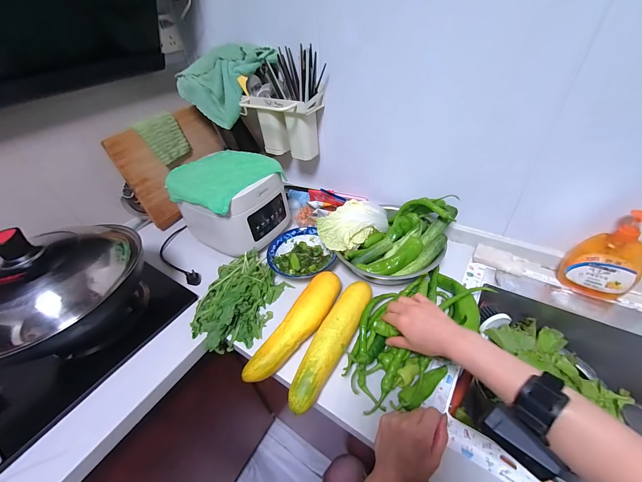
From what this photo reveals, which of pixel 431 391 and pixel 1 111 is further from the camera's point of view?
pixel 1 111

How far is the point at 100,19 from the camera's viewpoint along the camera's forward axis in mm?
867

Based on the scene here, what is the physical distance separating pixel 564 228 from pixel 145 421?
936 mm

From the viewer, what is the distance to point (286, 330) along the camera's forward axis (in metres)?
0.501

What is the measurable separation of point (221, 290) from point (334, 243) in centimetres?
28.5

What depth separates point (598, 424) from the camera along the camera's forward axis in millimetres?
266

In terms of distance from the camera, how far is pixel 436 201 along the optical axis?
24.24 inches

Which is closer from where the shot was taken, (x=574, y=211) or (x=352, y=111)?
(x=574, y=211)

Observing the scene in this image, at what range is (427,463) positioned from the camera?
35.6 centimetres

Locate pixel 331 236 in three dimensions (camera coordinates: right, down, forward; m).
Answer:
(0.023, -0.011, 0.625)

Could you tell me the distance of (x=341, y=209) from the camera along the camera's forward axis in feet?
2.056

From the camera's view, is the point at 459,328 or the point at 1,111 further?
the point at 1,111

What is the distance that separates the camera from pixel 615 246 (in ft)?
1.666

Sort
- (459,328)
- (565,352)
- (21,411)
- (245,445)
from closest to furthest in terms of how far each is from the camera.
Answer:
(459,328)
(565,352)
(21,411)
(245,445)

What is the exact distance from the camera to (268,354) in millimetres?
480

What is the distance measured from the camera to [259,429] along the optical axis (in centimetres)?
100.3

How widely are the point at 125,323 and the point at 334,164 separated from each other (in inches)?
26.16

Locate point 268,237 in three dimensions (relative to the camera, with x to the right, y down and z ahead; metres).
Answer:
(-0.140, -0.009, 0.717)

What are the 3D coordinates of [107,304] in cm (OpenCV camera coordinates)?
(-37.2, 11.0, 47.1)

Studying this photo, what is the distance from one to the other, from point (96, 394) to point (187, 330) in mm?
174

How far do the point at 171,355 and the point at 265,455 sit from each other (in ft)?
2.443

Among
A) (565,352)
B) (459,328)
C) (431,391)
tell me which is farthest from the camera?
(565,352)

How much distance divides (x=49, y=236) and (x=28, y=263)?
69 mm
